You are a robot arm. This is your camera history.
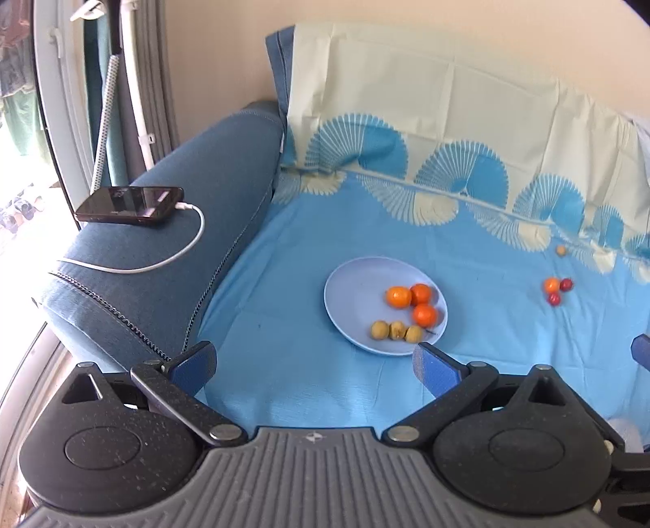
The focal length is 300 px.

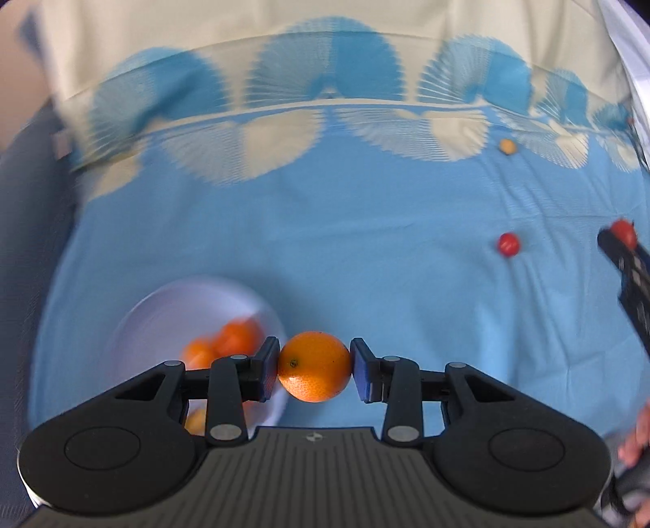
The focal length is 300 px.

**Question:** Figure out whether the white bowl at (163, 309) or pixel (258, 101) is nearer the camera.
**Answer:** I'd say the white bowl at (163, 309).

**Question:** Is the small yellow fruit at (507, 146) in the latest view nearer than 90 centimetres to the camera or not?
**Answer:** yes

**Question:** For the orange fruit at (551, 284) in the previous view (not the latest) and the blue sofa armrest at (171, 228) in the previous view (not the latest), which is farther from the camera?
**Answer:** The orange fruit is farther.

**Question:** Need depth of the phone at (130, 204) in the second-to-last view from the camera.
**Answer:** It's about 33.5 centimetres away.

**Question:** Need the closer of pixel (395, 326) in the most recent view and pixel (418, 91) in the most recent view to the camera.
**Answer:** It looks like pixel (395, 326) in the most recent view is nearer.

